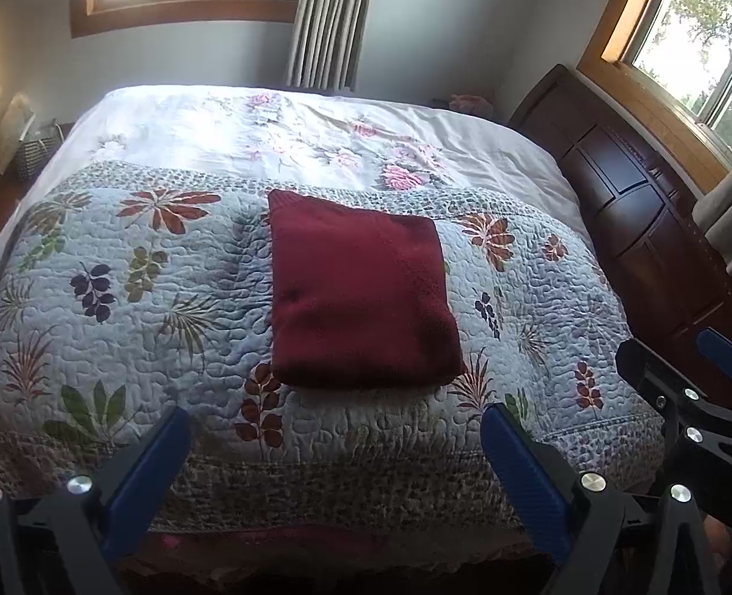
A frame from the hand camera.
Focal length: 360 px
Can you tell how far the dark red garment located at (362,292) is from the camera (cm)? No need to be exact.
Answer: 48 cm.
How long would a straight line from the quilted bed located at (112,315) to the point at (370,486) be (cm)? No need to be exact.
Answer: 40 cm.
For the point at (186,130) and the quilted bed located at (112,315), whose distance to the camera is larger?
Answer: The point at (186,130).
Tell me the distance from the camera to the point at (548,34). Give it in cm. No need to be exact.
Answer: 142 cm.
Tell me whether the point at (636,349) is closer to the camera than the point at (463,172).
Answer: Yes.
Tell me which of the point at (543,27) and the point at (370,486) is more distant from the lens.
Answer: The point at (543,27).
